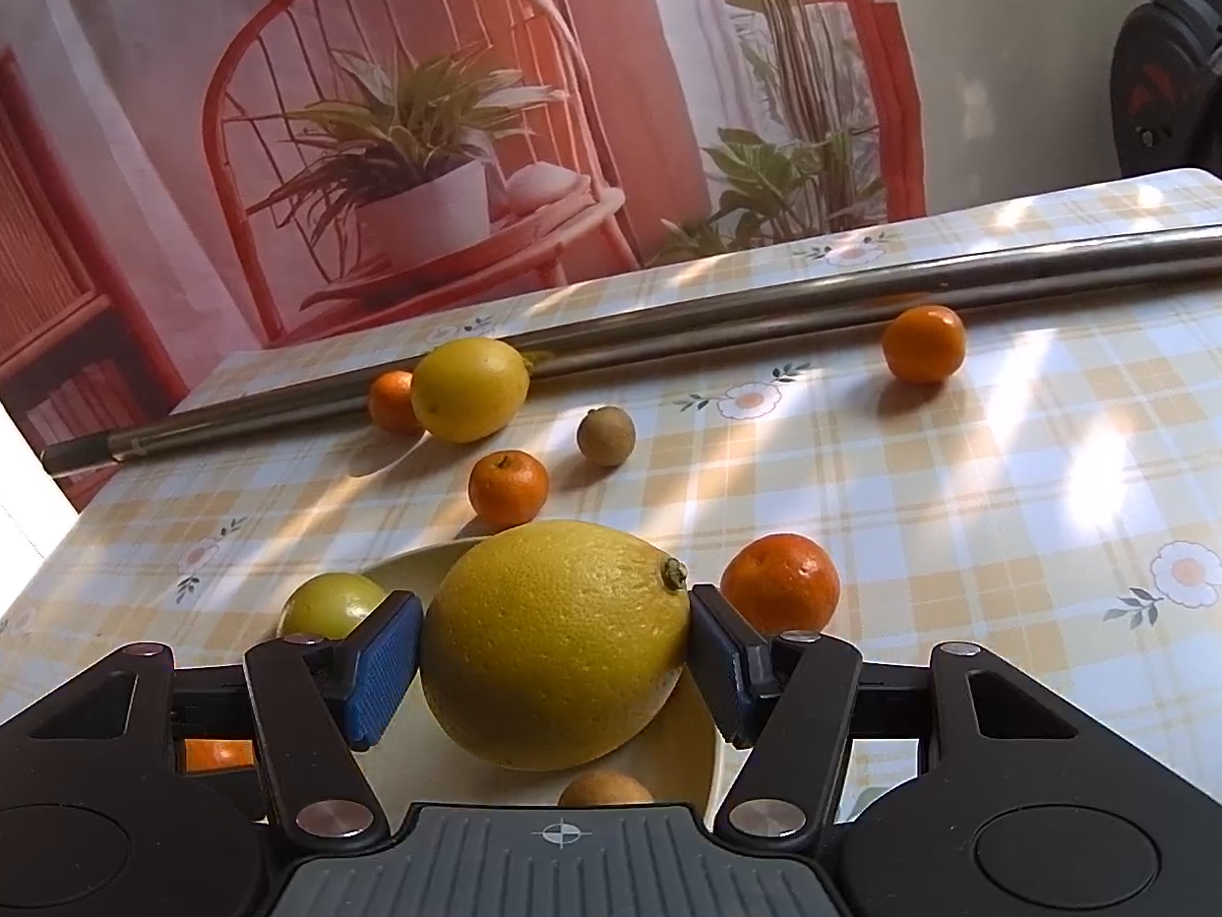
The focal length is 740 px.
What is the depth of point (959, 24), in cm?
105.8
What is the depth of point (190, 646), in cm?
32.9
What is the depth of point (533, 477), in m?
0.319
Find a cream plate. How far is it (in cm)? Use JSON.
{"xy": [676, 753], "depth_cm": 18.3}
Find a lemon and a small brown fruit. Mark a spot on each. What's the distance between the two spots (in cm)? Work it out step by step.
Lemon: at (556, 629), depth ≈ 11.9 cm
Small brown fruit: at (605, 438), depth ≈ 32.8 cm
Offset in the image plane ≈ 3.7 cm
Depth offset = 32.8 - 11.9 = 20.9 cm
Distance = √(offset in the image plane² + depth offset²) = √(3.7² + 20.9²) = 21.2 cm
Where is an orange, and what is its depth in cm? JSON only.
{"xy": [780, 580], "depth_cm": 21.5}
